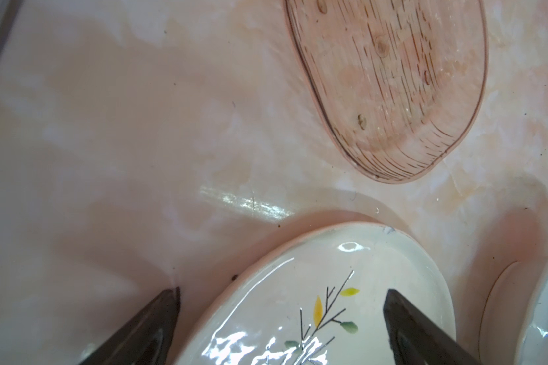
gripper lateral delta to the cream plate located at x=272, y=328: left 0.4 cm
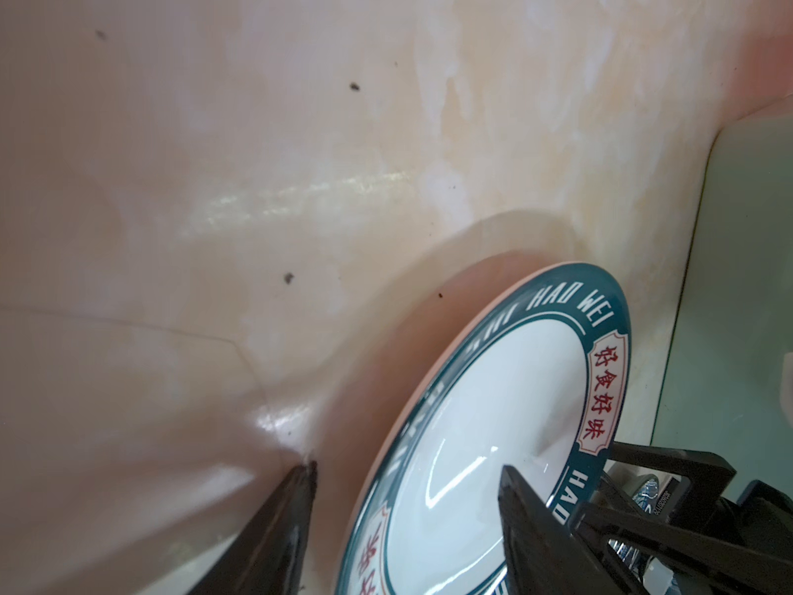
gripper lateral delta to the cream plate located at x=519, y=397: right 5.1 cm
